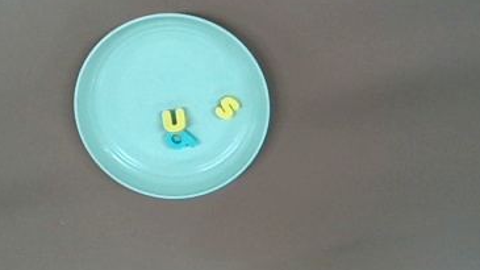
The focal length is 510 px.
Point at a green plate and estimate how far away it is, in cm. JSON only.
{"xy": [172, 104], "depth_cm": 53.4}
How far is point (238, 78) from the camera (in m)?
0.52
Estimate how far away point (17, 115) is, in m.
0.54
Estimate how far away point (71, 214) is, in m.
0.58
